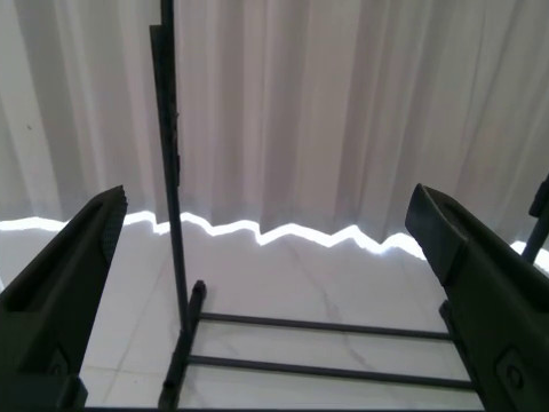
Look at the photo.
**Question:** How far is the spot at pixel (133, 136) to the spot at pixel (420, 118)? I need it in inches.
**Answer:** roughly 36.0 inches

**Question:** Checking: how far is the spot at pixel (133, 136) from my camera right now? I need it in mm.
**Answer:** roughly 1203 millimeters

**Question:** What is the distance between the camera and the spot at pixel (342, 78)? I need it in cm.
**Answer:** roughly 112.1 centimeters

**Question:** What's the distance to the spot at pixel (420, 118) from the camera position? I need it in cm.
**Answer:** roughly 118.7 centimeters

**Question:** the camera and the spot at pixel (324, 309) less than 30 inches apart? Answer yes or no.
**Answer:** no

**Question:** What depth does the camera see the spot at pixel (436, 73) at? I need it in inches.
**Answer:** roughly 44.2 inches

